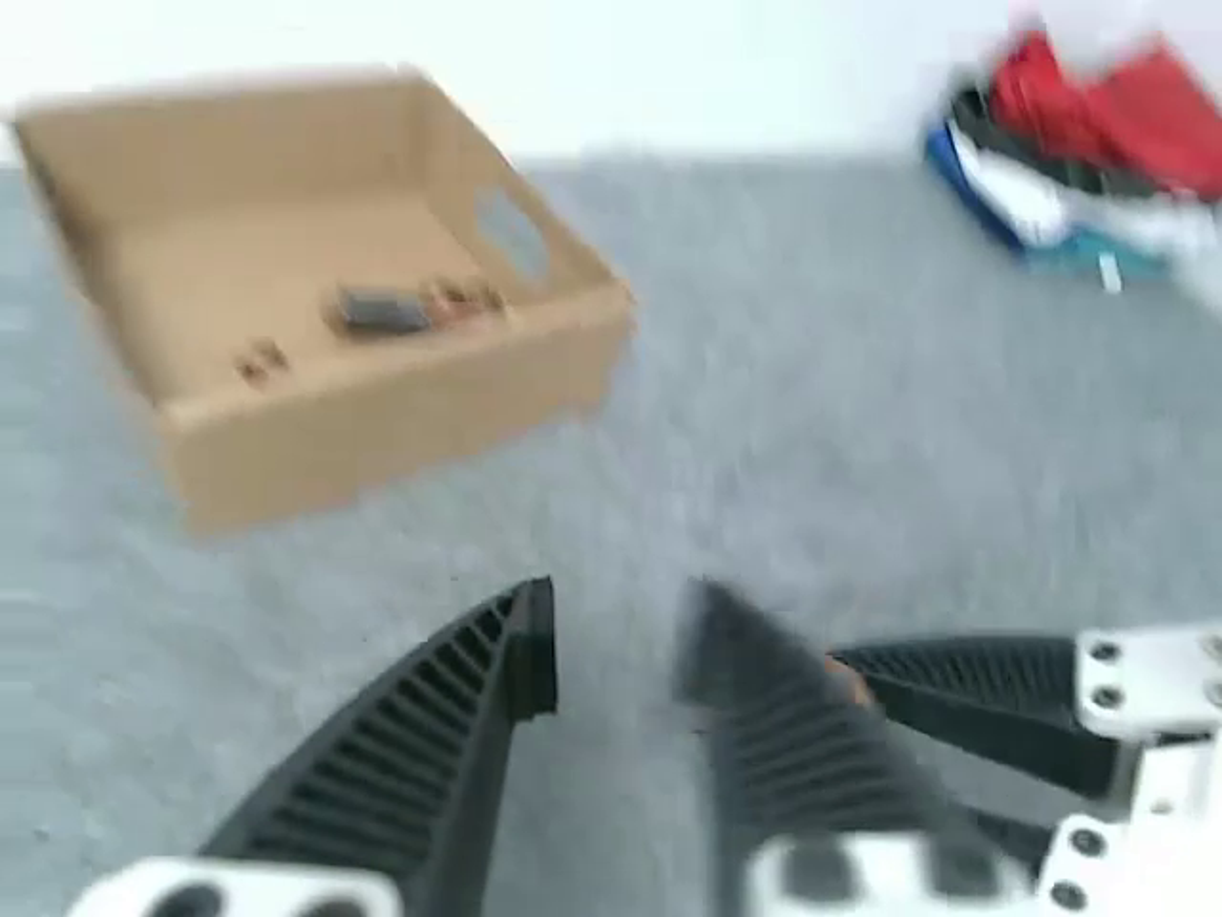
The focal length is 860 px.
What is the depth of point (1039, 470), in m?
0.471
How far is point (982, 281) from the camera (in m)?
0.593
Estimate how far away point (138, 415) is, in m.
0.308
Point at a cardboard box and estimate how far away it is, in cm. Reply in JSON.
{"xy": [214, 214], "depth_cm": 43.2}
